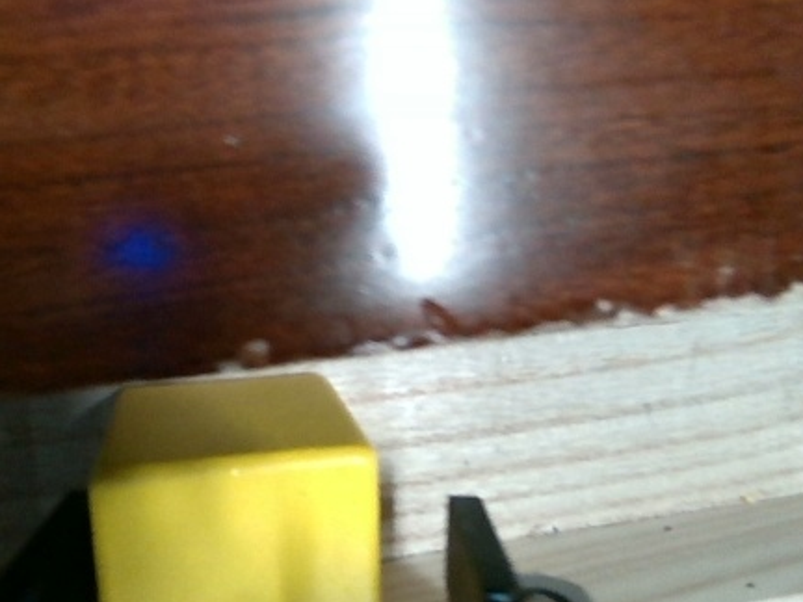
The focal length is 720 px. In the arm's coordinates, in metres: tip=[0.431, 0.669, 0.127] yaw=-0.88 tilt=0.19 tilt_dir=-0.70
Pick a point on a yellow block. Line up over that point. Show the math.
Yellow block: at (238, 556)
Spot straight below the gripper: (280, 524)
Gap right in the image ≈ -0.012 m
Gap up in the image ≈ 0.019 m (measured parallel to the ground, though from here the point appears below the landing spot)
Image right, in the arm's axes = (cos(yaw), sin(yaw)) = (cos(-0.88), sin(-0.88)) = (0.637, -0.771)
Image up, in the arm's axes = (-sin(yaw), cos(yaw)) = (0.771, 0.637)
Move = gap right × image right + gap up × image up = -0.012 × (0.637, -0.771) + 0.019 × (0.771, 0.637) = (0.007, 0.021) m
Goal = tip + move = (0.431, 0.669) + (0.007, 0.021) = (0.438, 0.690) m
Distance to move = √(0.007² + 0.021²) = 0.022 m
Lined up already (within 0.02 m)? 0.022 ≥ 0.02, so no
